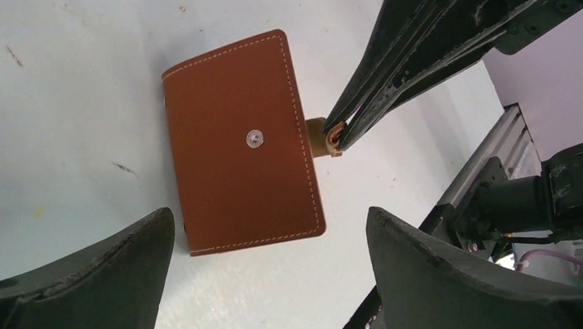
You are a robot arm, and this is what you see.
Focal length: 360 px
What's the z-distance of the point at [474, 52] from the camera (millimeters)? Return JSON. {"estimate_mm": 162}
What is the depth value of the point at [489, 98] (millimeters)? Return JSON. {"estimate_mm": 582}
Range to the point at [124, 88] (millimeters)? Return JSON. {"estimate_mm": 192}
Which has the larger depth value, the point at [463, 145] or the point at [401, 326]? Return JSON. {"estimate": "point at [463, 145]"}
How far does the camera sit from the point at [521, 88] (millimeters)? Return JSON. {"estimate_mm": 658}
